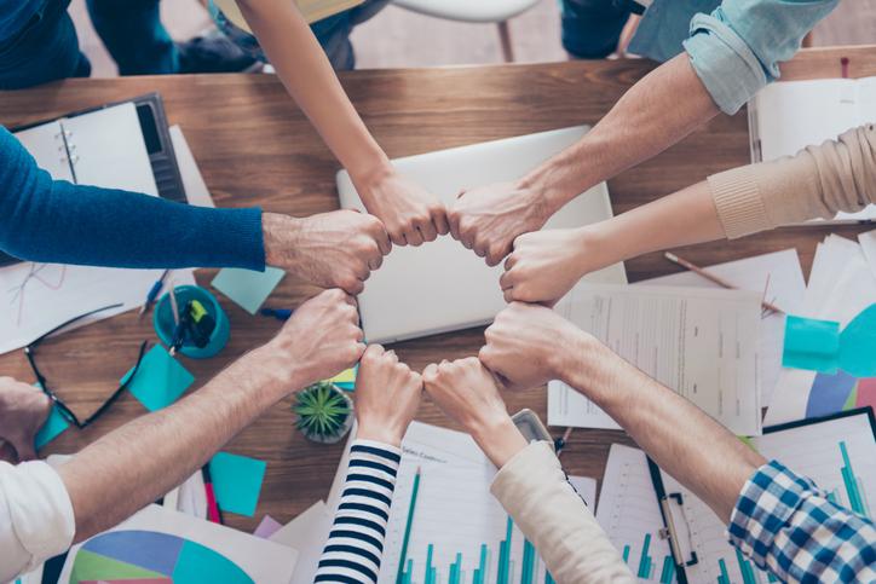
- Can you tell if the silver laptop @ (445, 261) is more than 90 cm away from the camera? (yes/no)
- Yes
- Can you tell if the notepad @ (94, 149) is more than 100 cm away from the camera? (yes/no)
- Yes
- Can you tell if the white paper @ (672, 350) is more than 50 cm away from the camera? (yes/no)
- Yes
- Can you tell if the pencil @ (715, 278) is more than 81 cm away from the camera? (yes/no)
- Yes
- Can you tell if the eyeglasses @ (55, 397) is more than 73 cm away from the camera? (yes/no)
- Yes
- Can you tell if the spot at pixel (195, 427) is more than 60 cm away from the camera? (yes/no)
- Yes
